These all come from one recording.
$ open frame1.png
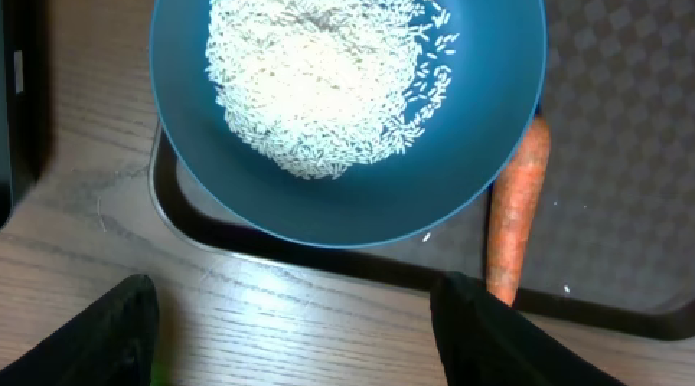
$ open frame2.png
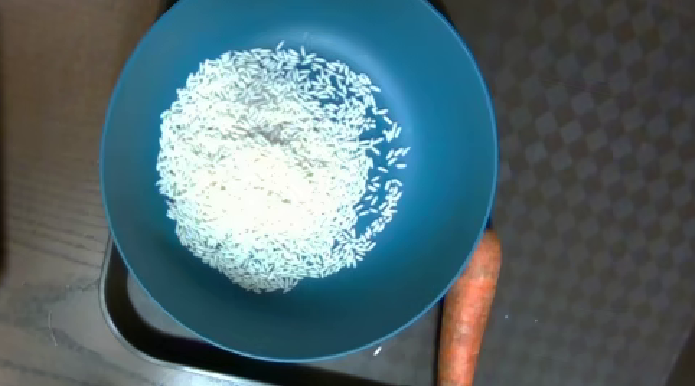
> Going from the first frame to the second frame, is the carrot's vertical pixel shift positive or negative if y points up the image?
negative
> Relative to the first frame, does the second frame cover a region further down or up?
up
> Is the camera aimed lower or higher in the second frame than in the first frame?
higher
